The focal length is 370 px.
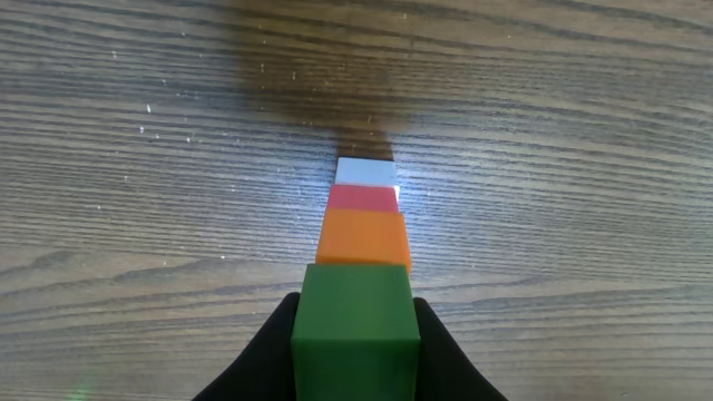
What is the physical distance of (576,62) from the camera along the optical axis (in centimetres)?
14.4

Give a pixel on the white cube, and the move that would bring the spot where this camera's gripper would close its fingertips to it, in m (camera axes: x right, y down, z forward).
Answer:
(365, 173), offset (0.004, -0.044, 0.053)

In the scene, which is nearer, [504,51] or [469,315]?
[504,51]

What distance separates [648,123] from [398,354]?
0.158 m

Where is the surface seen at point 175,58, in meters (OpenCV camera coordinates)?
(-0.072, -0.059, 0.145)

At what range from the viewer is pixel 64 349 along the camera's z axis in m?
0.228

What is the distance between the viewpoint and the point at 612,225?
180 millimetres

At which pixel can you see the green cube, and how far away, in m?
(355, 333), 0.073 m

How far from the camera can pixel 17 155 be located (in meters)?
0.166

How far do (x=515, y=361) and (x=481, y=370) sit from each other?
0.021 metres

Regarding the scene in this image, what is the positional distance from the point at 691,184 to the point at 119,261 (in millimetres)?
287

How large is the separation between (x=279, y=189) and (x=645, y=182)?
0.172 meters

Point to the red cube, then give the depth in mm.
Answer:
[362, 199], 126 mm

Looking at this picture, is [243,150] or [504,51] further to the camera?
[243,150]

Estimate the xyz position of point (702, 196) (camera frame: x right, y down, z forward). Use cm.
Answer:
(16.5, -0.4, 17.2)

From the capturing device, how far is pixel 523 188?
17.1 centimetres

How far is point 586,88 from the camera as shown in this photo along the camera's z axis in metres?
0.149

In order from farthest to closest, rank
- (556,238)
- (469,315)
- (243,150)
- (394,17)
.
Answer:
(469,315), (556,238), (243,150), (394,17)

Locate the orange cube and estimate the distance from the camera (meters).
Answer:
[364,236], 0.105 meters

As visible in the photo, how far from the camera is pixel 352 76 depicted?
148 millimetres

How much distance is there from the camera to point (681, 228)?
18.1 centimetres
